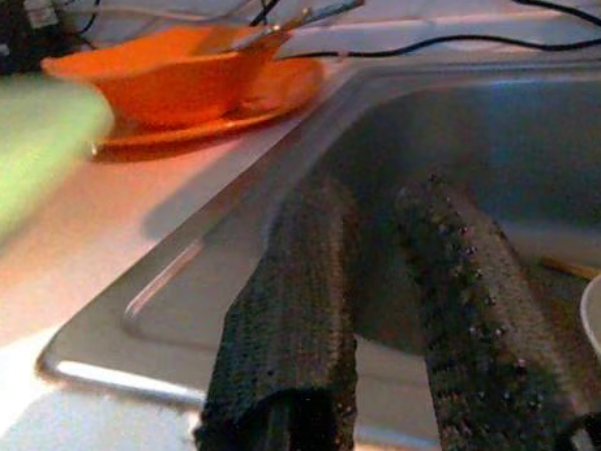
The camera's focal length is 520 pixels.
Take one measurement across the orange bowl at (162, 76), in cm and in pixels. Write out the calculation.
Actual size ≈ 15.7 cm
Edge pixels: (55, 76), (256, 76)
Size in the image = 256 − 55 = 201 px
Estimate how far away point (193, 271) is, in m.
0.223
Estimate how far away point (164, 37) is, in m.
0.501
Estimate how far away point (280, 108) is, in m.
0.411
